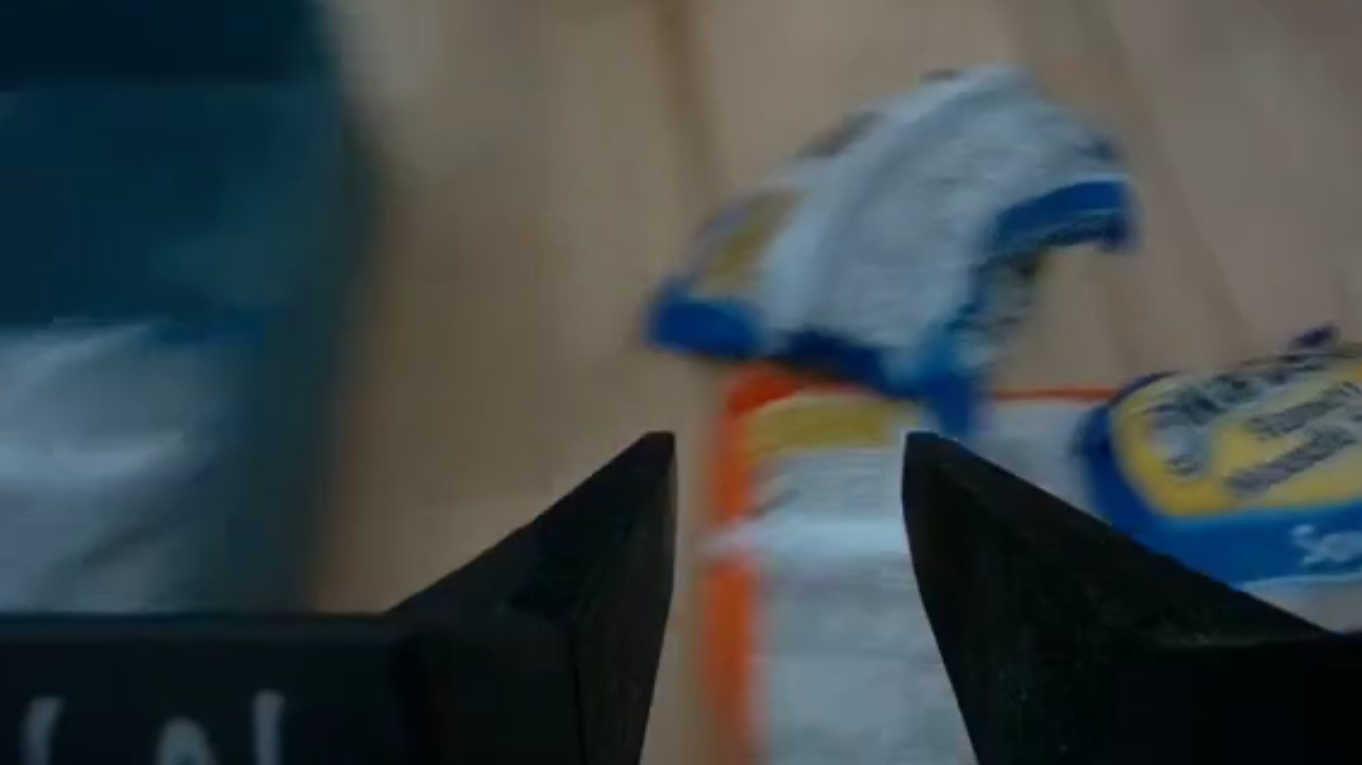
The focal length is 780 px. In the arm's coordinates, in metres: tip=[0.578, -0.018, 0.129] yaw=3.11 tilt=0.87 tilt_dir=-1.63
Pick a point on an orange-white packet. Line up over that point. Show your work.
Orange-white packet: at (804, 619)
Spot straight below the gripper: (763, 608)
Gap right in the picture ≈ 0.009 m
Gap up in the picture ≈ -0.003 m
Picture right, in the arm's axes = (cos(yaw), sin(yaw)) = (cos(3.11), sin(3.11)) = (-1.000, 0.032)
Picture up, in the arm's axes = (-sin(yaw), cos(yaw)) = (-0.032, -1.000)
Move = gap right · picture right + gap up · picture up = 0.009 · (-1.000, 0.032) + (-0.003) · (-0.032, -1.000) = (-0.009, 0.003) m
Goal = tip + move = (0.578, -0.018) + (-0.009, 0.003) = (0.569, -0.015) m
Length of the move = √((-0.009)² + 0.003²) = 0.009 m
Lined up before moving (within 0.02 m)? 0.009 < 0.02, so yes
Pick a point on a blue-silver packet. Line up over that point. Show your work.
Blue-silver packet: at (922, 236)
Spot straight below the gripper: (763, 608)
Gap right in the picture ≈ 0.039 m
Gap up in the picture ≈ 0.084 m
Picture right, in the arm's axes = (cos(yaw), sin(yaw)) = (cos(3.11), sin(3.11)) = (-1.000, 0.032)
Picture up, in the arm's axes = (-sin(yaw), cos(yaw)) = (-0.032, -1.000)
Move = gap right · picture right + gap up · picture up = 0.039 · (-1.000, 0.032) + 0.084 · (-0.032, -1.000) = (-0.042, -0.083) m
Goal = tip + move = (0.578, -0.018) + (-0.042, -0.083) = (0.536, -0.101) m
Length of the move = √((-0.042)² + (-0.083)²) = 0.093 m
Lined up before moving (within 0.02 m)? 0.093 ≥ 0.02, so no
